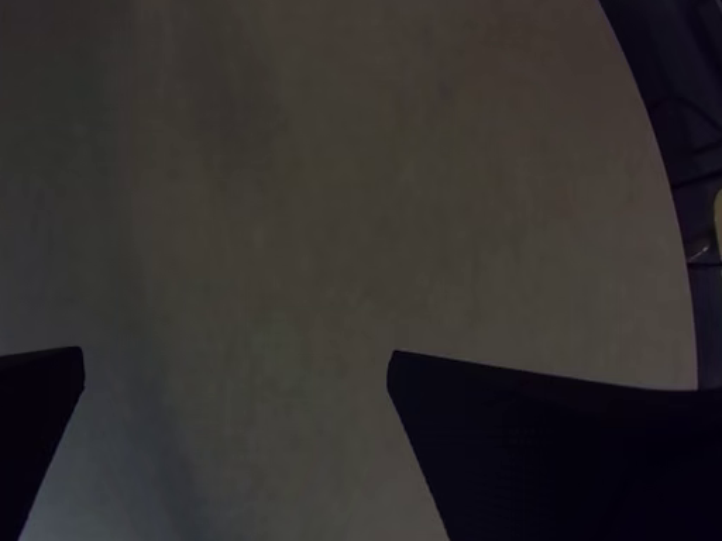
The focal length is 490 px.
### Now determine: point [490, 472] or point [169, 534], which is farther from the camera?
Point [169, 534]

### Tell me whether point [419, 258] is closer to the camera than point [463, 498].
Nope

### Which one is farther, camera-wise: point [120, 328] or point [632, 310]?
Point [632, 310]

### Less than 14 cm from the camera: is that where point [354, 336] is?
Nope

### Please give distance of point [419, 258] from point [463, 498]. No need to be exact.
15 cm

